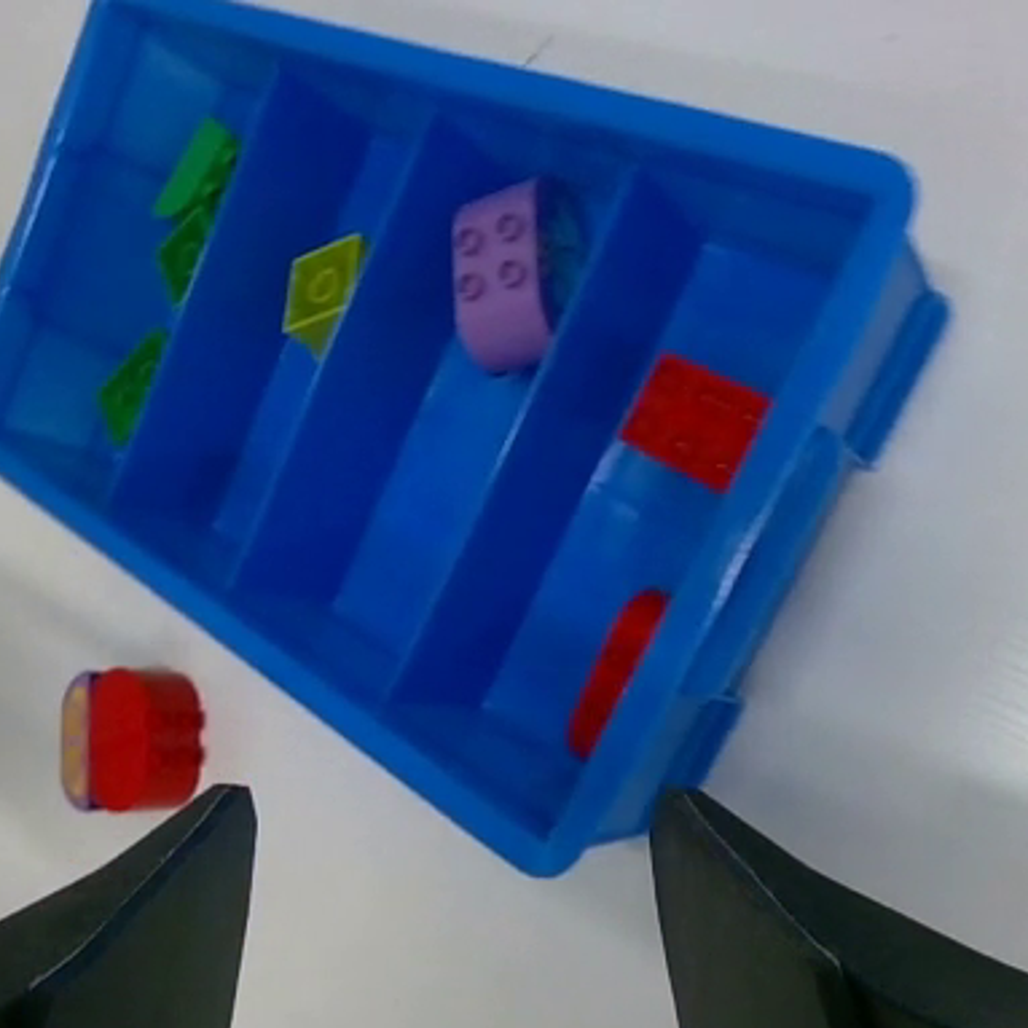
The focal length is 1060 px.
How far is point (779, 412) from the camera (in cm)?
25.5
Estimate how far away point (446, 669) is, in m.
0.356
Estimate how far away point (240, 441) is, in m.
0.458
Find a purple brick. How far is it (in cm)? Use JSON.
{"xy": [495, 229], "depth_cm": 34.8}
